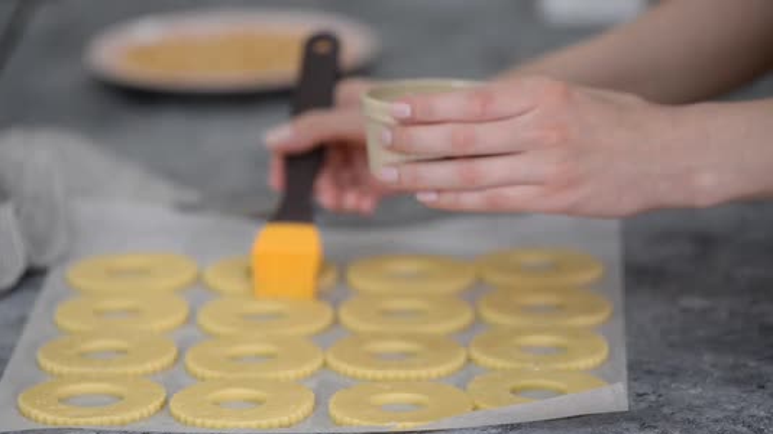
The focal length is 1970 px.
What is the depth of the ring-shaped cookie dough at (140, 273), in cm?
112.5
